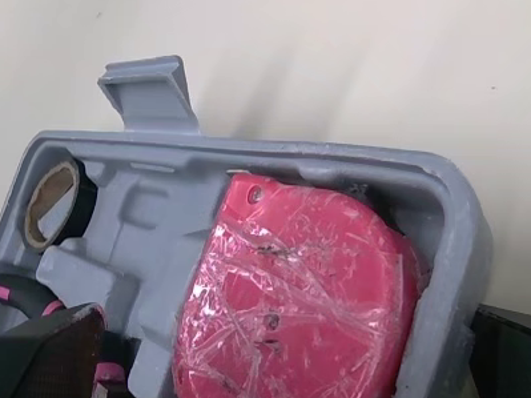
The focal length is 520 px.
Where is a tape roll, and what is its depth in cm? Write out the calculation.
Position in the image: (68, 176)
Edges: (44, 249), (79, 161)
Apparent span = √((79 - 44)² + (249 - 161)²) = 95 px
Actual span ≈ 3.7 cm
Depth = focal length · actual span / apparent span = 520 · 3.7 / 95 = 20.3 cm
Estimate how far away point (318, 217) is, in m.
0.109
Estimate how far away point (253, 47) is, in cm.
17.1
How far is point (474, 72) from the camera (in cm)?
11.5
